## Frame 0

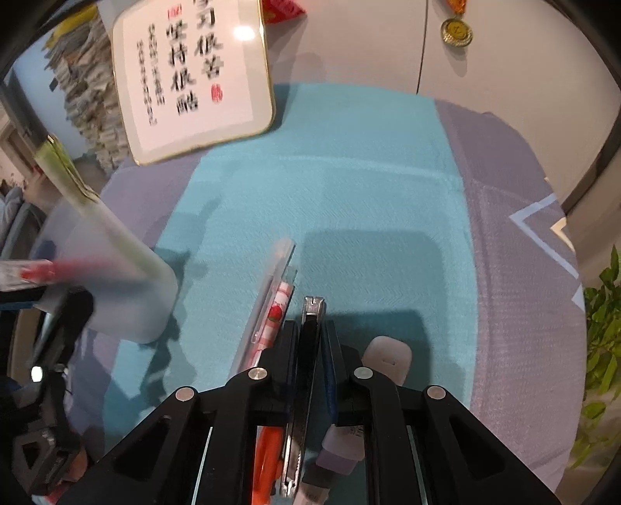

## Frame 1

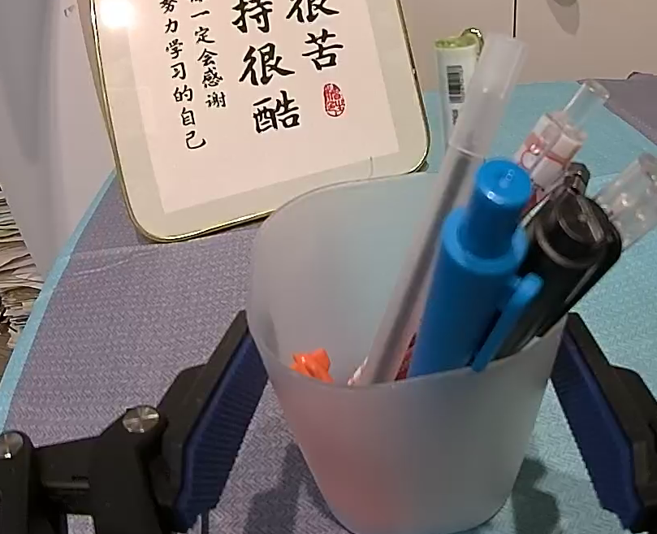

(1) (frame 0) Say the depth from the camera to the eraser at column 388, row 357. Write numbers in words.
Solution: Four inches
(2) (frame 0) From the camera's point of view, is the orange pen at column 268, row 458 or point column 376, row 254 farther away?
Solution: Point column 376, row 254
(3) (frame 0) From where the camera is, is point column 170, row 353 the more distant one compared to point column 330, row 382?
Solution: Yes
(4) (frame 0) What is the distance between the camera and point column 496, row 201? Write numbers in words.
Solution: Six inches
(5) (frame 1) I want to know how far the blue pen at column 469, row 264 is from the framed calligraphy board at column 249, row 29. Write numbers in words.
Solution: Ten inches
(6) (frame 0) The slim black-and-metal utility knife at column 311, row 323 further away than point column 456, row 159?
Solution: No
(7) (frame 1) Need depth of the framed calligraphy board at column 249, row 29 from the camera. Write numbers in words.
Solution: Eleven inches
